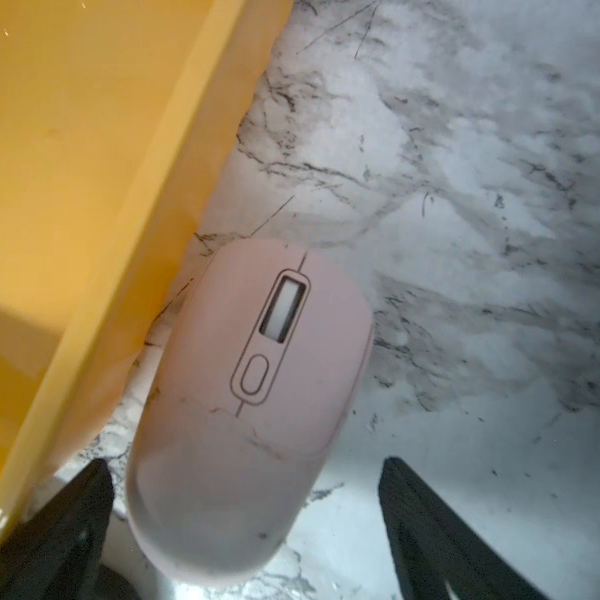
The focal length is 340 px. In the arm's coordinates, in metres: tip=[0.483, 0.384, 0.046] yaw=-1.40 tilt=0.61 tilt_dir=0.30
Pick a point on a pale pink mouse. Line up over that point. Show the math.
Pale pink mouse: at (248, 405)
Where the gripper would land: (252, 485)
Gap right in the picture ≈ 0.000 m
Gap up in the picture ≈ 0.022 m
Picture right, in the arm's axes = (cos(yaw), sin(yaw)) = (cos(-1.40), sin(-1.40)) = (0.170, -0.985)
Picture up, in the arm's axes = (-sin(yaw), cos(yaw)) = (0.985, 0.170)
Move = gap right × picture right + gap up × picture up = 0.000 × (0.170, -0.985) + 0.022 × (0.985, 0.170) = (0.022, 0.004) m
New position = tip + move = (0.483, 0.384) + (0.022, 0.004) = (0.505, 0.388) m
Length of the move = √(0.022² + 0.004²) = 0.022 m
Lined up before moving (within 0.02 m)? 0.022 ≥ 0.02, so no
